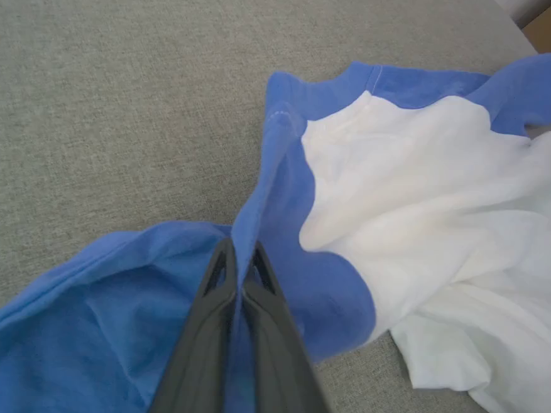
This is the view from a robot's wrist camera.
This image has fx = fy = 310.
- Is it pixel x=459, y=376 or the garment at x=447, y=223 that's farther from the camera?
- The garment at x=447, y=223 is deeper.
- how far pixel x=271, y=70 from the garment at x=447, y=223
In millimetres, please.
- 156 mm
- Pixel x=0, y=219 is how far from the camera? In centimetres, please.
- Around 12.7 cm.
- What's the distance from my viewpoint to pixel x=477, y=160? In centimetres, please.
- About 24.0 cm from the camera.
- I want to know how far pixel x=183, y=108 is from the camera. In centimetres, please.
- 18.1 cm, roughly.
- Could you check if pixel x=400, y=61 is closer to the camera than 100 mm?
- no
